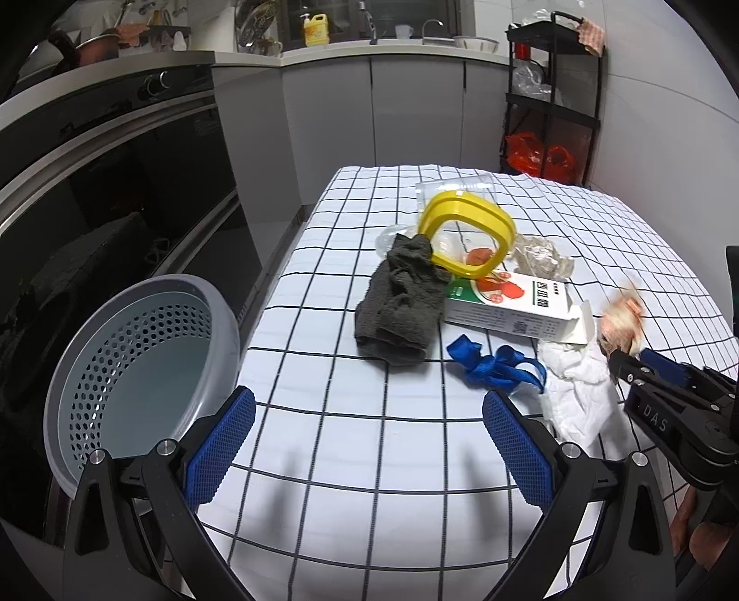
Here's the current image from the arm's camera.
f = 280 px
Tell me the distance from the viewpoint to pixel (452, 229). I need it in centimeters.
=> 32.9 cm
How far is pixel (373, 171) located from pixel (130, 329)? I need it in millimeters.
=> 483 mm
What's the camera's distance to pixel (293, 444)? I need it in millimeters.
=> 157 mm
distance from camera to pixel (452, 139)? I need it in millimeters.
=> 958 mm
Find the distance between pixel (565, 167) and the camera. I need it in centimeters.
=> 65.3 cm
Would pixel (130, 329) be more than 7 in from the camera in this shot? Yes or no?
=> Yes
